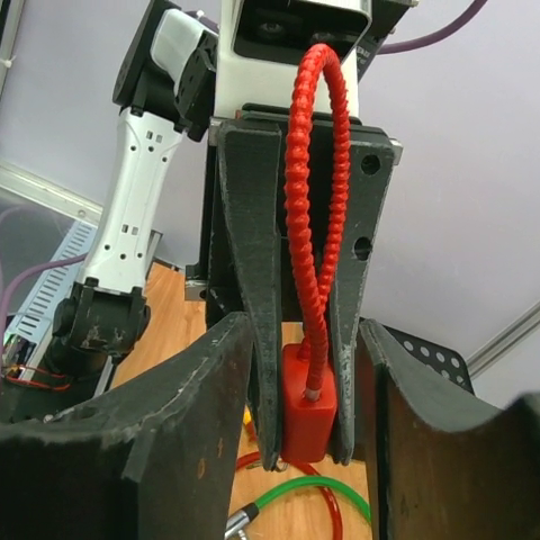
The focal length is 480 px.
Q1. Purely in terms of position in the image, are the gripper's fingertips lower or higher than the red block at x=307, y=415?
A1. higher

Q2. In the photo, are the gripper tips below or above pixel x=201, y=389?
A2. above

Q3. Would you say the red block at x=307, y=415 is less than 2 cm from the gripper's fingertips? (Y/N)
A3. N

